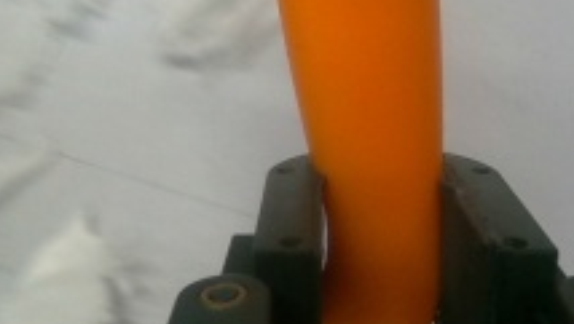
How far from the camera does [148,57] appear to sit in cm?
21.8

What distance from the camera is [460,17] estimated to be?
0.180 m

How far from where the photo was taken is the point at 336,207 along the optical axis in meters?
0.096

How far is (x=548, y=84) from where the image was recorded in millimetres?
167

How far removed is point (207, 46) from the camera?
0.205 meters

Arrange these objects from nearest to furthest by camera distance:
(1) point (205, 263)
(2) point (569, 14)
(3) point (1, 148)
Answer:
(2) point (569, 14) → (1) point (205, 263) → (3) point (1, 148)

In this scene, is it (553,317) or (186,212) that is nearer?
(553,317)

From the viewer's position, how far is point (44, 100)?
0.760ft

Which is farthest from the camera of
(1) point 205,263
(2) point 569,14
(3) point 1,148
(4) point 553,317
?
(3) point 1,148

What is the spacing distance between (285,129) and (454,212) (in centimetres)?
10.9

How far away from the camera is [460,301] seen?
87mm

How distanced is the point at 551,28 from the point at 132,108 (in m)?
0.144

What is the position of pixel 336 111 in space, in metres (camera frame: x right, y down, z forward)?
(0.008, -0.008, 0.089)

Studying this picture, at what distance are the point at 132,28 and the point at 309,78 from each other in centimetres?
15.1

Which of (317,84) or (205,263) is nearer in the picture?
(317,84)

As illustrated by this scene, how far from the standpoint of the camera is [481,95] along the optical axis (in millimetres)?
173

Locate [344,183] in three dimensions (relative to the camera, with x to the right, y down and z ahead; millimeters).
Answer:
(9, 3, 93)

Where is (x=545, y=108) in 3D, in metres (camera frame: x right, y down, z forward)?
(0.076, -0.016, 0.166)

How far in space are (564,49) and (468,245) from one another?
111 mm

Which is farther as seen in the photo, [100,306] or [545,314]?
[100,306]

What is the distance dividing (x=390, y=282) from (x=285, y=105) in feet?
0.351

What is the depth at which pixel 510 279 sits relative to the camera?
73 millimetres

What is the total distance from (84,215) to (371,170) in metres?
0.152
